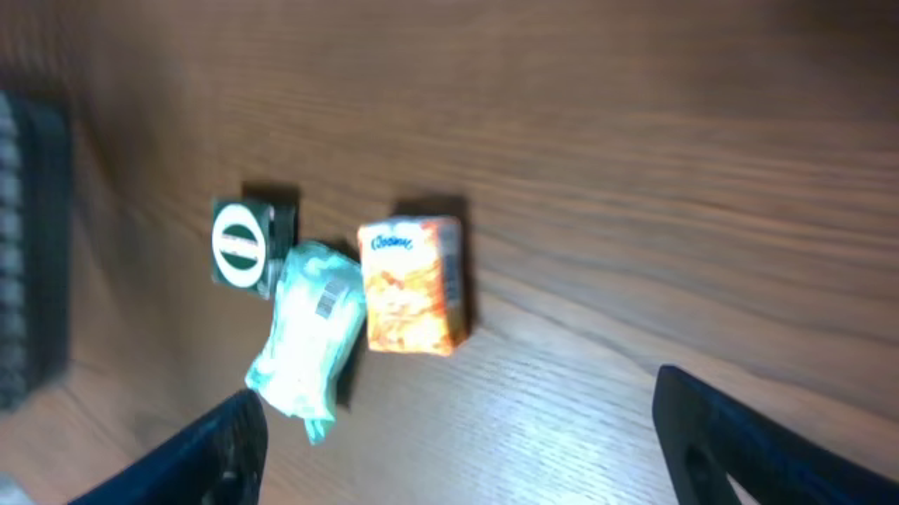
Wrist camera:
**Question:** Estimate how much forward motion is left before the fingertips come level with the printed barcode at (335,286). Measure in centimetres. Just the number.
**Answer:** 17.3

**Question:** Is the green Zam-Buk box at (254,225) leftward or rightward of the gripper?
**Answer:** left

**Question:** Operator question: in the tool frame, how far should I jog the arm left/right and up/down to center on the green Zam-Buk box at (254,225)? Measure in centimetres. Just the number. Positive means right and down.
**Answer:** -13.0, 4.0

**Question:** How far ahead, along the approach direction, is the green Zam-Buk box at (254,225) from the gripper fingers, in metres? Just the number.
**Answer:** 0.213

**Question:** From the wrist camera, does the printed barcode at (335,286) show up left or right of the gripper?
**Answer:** left

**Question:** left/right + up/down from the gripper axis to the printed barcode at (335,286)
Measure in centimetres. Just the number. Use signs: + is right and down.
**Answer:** -6.9, 6.5

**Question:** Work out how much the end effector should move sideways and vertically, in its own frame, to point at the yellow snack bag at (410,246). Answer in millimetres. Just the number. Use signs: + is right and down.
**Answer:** -19, 27

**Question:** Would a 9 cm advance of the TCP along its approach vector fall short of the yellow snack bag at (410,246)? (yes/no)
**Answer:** yes

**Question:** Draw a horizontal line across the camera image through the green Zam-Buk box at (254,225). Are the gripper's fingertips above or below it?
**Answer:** below

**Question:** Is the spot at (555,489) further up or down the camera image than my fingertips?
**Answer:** down

